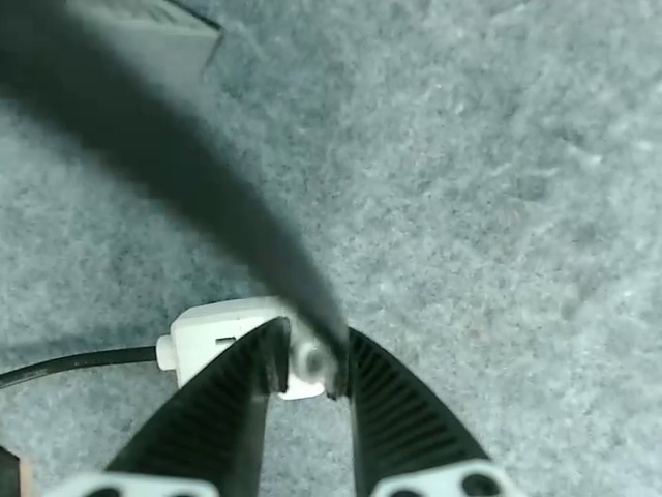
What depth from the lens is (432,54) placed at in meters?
0.139

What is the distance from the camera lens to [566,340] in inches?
6.38

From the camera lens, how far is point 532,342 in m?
0.163

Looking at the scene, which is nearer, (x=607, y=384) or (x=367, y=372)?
(x=367, y=372)

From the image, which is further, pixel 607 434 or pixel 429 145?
pixel 607 434

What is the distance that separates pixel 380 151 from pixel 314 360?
6.8 cm

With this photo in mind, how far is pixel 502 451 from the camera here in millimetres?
177

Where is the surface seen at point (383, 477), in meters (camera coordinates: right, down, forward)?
(0.007, 0.040, 0.081)

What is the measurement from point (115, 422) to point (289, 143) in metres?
0.126

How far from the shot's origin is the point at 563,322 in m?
0.160

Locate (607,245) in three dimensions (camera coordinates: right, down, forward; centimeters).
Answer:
(8.6, -0.1, 15.2)

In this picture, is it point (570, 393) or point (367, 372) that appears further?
point (570, 393)

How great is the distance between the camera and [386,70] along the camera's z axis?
14.1 cm

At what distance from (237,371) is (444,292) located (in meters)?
0.082

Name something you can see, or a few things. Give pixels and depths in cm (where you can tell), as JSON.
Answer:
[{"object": "grey carpeted table", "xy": [495, 154], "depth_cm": 14.7}, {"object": "white two-prong plug", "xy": [215, 332]}]

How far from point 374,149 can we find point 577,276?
79 millimetres

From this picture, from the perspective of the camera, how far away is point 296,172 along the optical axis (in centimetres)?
15.2

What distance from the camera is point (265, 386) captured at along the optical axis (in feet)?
0.352
